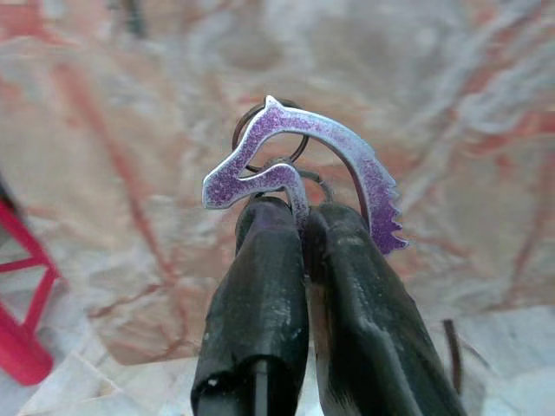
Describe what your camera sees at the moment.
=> Two black gripper fingers reach up from the bottom of the view, with a purple, silver-edged metal outline of a horse's head at their tips and metal rings beside it. Behind them is a blurry stone-like surface with reddish, white and grey veins. Part of a red frame shows at the left edge.
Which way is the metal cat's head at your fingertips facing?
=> It's a horse's head, facing left.
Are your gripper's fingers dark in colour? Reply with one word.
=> Yes
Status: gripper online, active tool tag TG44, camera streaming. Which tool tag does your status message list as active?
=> The active tool tag is TG44.
How far off is the purple horse-head metal key fob at (290, 178) from point (102, 269)? Measure in centimeters. Format: JSON
=> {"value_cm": 48.0}
Please determine how far apart point (380, 87) and point (91, 207) are. Measure in centimeters. Format: JSON
=> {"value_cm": 37.6}
Is the camera more than 5 centimetres away from the purple horse-head metal key fob at (290, 178)? Format: JSON
=> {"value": true}
